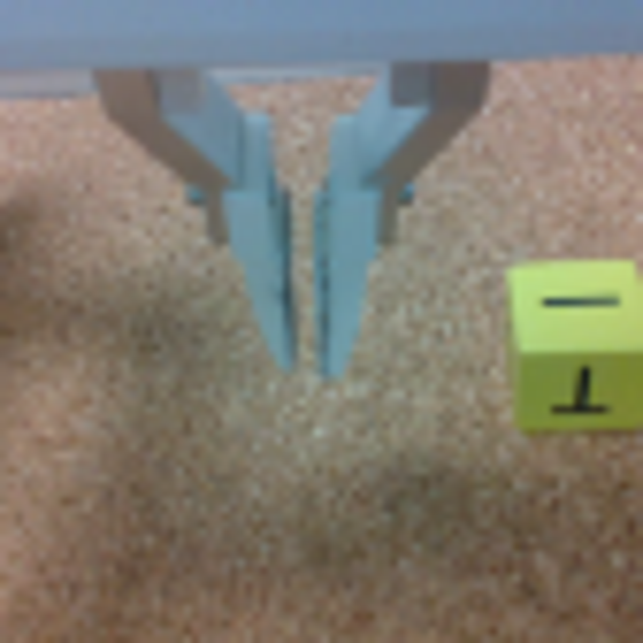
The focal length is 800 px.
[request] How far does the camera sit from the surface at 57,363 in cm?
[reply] 26.3cm
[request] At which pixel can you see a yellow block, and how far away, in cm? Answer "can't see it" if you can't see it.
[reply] 577,348, 20.0cm
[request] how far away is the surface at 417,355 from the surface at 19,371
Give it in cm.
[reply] 12.8cm
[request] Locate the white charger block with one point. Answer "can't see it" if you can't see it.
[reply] can't see it
